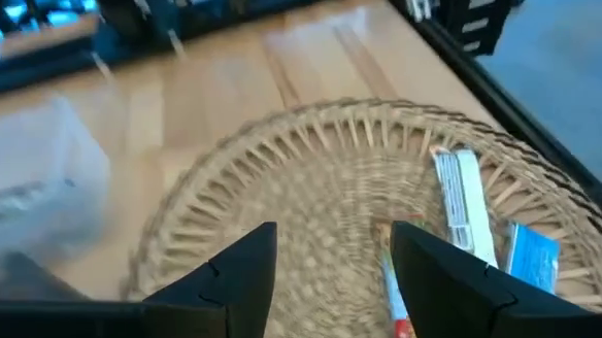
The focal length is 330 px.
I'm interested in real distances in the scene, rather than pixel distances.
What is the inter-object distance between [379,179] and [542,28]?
1.958 m

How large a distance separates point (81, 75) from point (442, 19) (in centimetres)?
57.2

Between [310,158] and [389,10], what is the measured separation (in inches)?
10.92

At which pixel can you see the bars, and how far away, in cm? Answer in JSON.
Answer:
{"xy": [458, 199], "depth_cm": 25.7}

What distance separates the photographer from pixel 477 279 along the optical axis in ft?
0.217

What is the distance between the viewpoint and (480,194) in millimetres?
255

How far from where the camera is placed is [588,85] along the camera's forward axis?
1454mm

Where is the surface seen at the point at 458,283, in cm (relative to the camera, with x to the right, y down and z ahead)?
(3.1, 2.3, 6.6)

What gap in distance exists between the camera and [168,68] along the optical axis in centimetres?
45.2

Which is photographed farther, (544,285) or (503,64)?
(503,64)

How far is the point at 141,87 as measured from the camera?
1.431ft

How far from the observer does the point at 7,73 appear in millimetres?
470

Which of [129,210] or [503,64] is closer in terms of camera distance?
[129,210]

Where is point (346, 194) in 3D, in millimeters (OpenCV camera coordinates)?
(40, 22, 291)

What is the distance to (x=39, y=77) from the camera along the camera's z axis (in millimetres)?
462

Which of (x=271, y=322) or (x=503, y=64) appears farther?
(x=503, y=64)

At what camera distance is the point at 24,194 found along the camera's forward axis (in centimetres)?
30.9

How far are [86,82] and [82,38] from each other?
90 mm
